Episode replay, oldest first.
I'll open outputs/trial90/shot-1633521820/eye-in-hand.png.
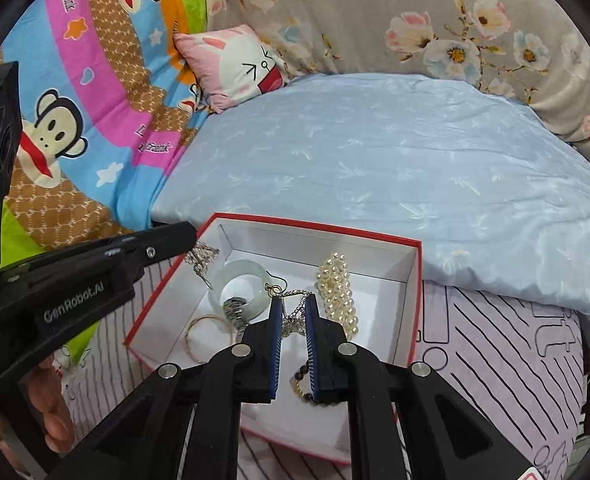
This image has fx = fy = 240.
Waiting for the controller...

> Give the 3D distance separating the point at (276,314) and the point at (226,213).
191 mm
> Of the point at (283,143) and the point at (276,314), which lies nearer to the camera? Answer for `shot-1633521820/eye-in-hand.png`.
the point at (276,314)
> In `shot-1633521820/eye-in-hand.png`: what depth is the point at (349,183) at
310 mm
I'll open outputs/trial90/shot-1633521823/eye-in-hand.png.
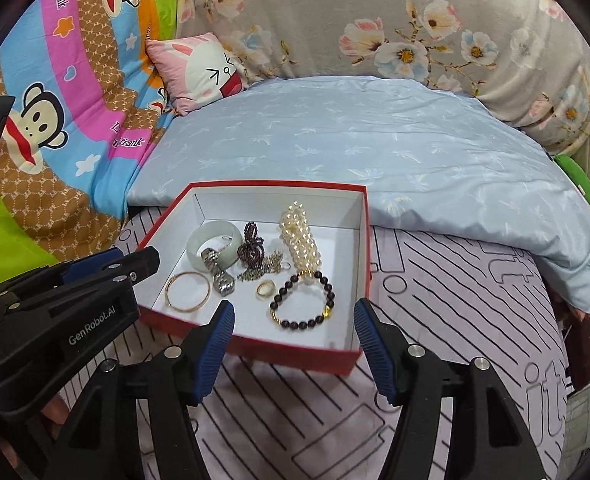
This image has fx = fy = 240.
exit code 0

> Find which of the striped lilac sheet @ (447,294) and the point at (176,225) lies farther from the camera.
the point at (176,225)
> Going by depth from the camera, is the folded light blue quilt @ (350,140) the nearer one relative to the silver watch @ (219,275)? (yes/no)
no
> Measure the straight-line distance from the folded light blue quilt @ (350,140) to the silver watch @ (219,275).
327 mm
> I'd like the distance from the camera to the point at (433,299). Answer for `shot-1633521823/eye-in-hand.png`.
213 mm
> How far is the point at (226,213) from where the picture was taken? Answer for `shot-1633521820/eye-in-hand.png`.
267 mm
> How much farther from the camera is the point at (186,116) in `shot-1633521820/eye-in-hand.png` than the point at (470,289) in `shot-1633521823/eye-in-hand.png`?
303 mm
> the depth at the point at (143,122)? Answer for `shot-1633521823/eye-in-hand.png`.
487 mm
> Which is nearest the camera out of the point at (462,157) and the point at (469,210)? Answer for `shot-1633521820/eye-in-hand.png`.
the point at (469,210)
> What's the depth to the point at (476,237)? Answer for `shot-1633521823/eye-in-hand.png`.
250 mm
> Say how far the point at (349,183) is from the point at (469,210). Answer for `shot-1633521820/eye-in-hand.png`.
167 mm
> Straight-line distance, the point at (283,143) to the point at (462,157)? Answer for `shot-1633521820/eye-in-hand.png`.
327 mm
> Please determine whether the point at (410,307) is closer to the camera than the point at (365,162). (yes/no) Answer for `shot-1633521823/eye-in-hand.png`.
yes
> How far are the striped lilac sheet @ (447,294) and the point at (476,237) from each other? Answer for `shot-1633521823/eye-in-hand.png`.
106 mm
